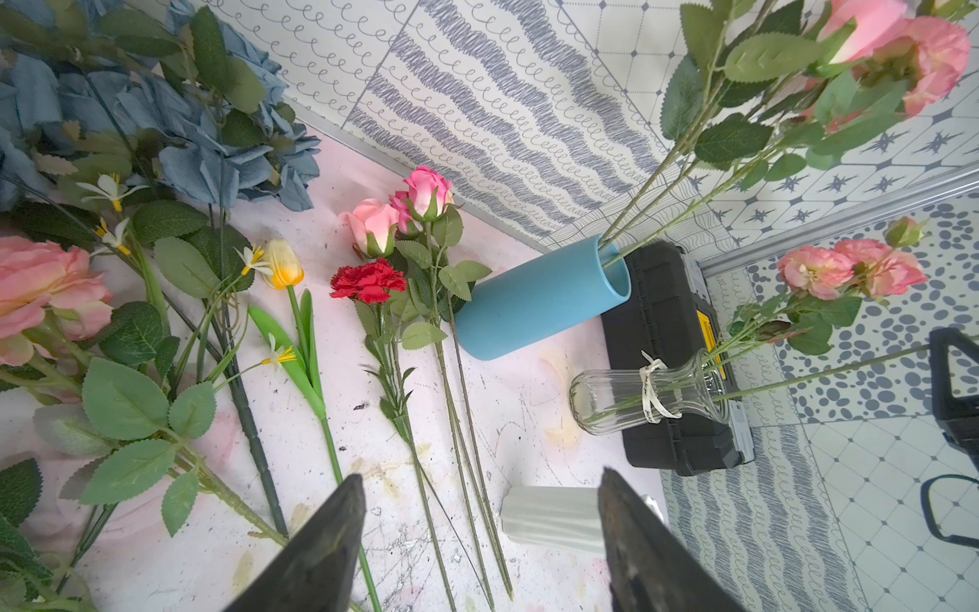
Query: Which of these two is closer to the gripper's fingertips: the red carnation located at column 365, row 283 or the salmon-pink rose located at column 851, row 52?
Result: red carnation
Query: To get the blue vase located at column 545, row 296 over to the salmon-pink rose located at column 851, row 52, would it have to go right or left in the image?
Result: right
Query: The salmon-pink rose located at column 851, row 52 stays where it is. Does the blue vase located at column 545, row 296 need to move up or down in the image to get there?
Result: up
